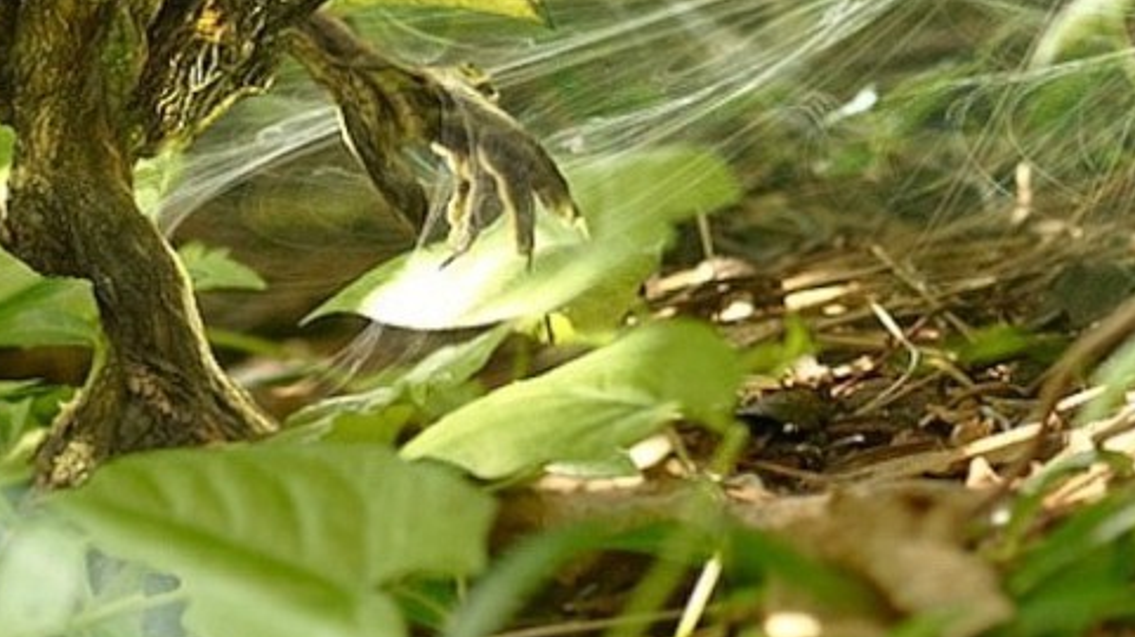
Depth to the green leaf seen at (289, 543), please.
58.7 cm, roughly.
